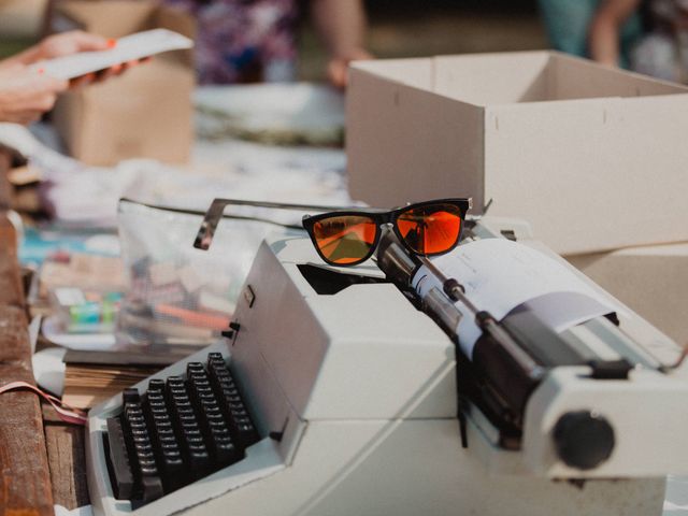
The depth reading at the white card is 2.0 metres.
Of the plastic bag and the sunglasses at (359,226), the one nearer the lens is the sunglasses.
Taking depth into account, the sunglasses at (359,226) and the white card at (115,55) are 0.7 metres apart.
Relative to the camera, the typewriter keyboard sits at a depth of 1.3 metres.
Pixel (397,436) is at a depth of 1.2 metres.
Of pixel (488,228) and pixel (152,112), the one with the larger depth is pixel (152,112).
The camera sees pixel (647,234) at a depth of 1.7 metres.
